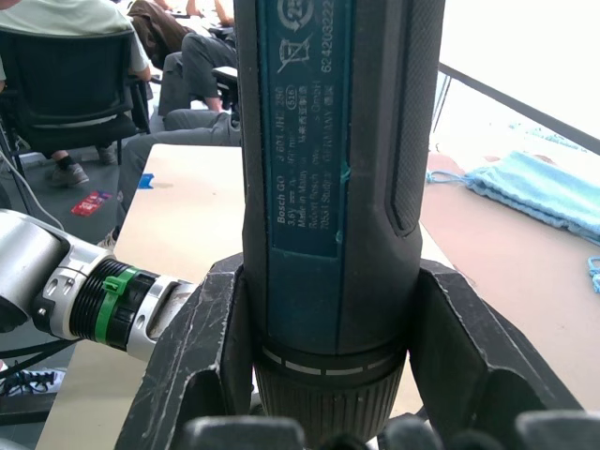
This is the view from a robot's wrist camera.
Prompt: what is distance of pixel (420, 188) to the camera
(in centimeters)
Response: Pixel (420, 188) sits about 6.7 centimeters away.

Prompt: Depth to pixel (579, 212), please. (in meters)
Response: The depth is 0.550 meters.

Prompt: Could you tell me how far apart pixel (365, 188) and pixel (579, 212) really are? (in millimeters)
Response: Roughly 640 millimeters.

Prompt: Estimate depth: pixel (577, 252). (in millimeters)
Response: Looks like 500 millimeters.

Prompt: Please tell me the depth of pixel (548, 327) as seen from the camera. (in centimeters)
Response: Pixel (548, 327) sits about 37.2 centimeters away.

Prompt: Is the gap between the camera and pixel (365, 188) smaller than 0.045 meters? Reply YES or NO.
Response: NO

